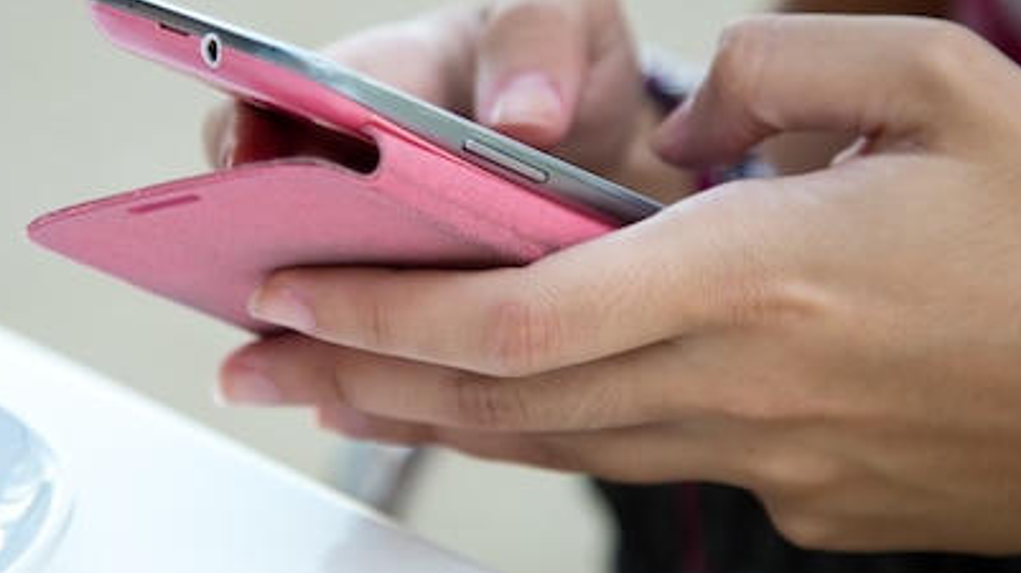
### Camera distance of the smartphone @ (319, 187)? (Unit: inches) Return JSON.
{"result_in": 21.0}

